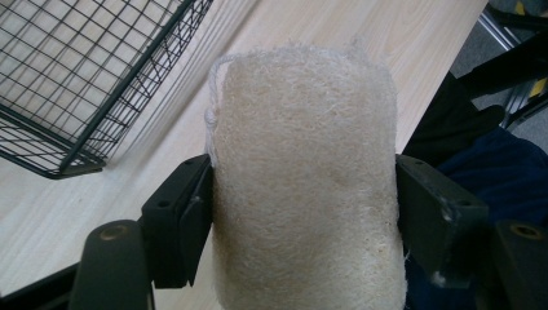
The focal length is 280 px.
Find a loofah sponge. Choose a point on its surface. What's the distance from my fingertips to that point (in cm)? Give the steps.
Where the fingertips would meet: at (298, 173), depth ≈ 11.4 cm
Loofah sponge: at (301, 113), depth ≈ 7.9 cm
Forward = object depth - fingertip depth = 7.9 - 11.4 = -3.5 cm
Right of the fingertips ≈ -0.2 cm
Down from the fingertips ≈ -1.9 cm
Straight-line distance = √(forward² + right² + down²) = √((-3.5)² + (-0.2)² + (-1.9)²) = 4.0 cm
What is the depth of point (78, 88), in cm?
19.7
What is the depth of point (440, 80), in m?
0.290
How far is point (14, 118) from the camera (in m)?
0.185
